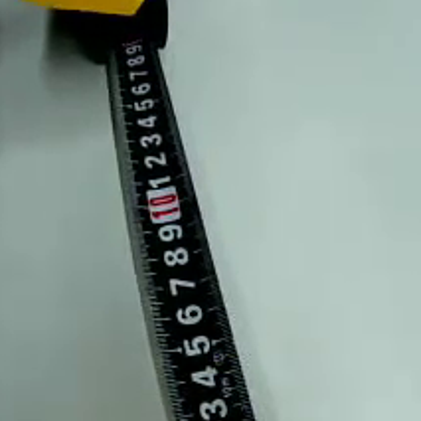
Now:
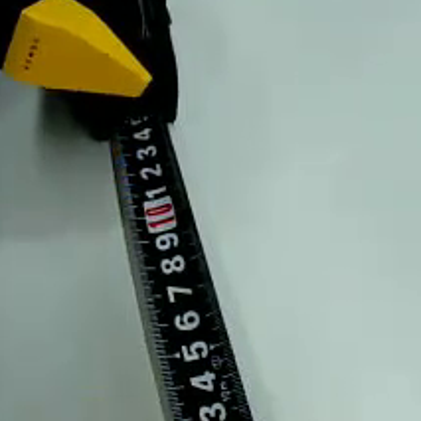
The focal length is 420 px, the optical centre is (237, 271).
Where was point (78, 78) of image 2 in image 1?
[82, 2]
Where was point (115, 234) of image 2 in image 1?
[110, 148]
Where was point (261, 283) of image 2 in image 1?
[243, 190]
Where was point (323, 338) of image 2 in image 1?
[299, 241]
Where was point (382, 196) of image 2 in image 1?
[360, 122]
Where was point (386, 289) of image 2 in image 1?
[362, 201]
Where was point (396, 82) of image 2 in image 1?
[378, 30]
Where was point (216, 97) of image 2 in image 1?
[210, 38]
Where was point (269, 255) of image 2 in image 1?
[251, 166]
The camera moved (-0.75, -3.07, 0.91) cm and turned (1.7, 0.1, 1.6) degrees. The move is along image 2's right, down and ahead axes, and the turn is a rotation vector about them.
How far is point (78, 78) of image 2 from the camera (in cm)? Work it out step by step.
In image 1: (82, 2)
Lens distortion: too large to triangulate
Depth ≈ 12.5 cm
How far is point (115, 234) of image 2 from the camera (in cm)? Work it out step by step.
In image 1: (110, 148)
Lens distortion: too large to triangulate
Depth ≈ 15.7 cm
